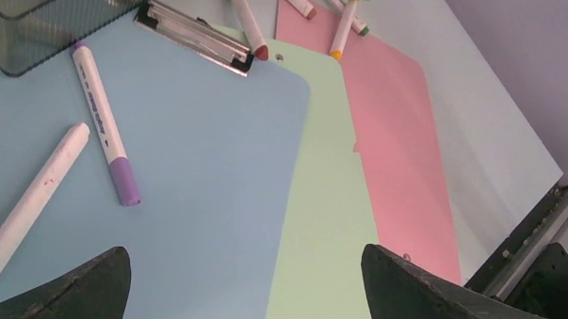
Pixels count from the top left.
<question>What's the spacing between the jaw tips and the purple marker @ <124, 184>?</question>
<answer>5.3 in</answer>
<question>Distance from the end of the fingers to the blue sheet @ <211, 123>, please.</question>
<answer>7.2 in</answer>
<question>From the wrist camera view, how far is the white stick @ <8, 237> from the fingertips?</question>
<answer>5.6 in</answer>
